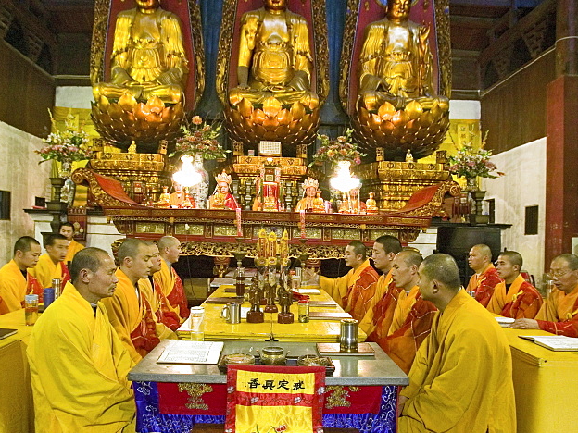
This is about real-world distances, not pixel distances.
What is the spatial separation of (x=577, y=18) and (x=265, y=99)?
5.11 m

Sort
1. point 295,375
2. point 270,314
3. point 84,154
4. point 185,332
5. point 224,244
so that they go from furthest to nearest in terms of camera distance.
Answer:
1. point 84,154
2. point 224,244
3. point 270,314
4. point 185,332
5. point 295,375

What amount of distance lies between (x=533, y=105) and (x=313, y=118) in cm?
396

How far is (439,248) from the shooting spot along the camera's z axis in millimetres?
9054

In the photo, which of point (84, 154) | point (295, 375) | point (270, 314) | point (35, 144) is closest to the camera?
point (295, 375)

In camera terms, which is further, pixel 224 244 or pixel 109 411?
pixel 224 244

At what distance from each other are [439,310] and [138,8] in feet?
30.0

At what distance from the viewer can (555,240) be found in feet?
28.5

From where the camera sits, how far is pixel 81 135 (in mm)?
8830

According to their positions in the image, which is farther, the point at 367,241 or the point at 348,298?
the point at 367,241

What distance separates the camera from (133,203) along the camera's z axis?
24.7 feet

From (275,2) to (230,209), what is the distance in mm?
4808

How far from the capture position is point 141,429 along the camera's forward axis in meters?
2.26

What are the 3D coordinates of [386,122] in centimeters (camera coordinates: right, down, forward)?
(175, -168, 972)

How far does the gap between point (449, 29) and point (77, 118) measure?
798 centimetres

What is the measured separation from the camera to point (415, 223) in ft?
24.8

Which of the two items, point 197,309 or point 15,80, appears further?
point 15,80

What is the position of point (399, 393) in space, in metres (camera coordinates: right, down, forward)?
(0.57, 0.92, 2.72)

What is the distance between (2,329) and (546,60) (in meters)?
9.45

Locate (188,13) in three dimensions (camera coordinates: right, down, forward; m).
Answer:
(-1.96, -3.94, 10.50)

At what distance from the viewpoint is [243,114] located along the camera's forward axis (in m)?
9.44

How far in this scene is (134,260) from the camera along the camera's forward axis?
3.56 metres

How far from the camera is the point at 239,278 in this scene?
14.8ft
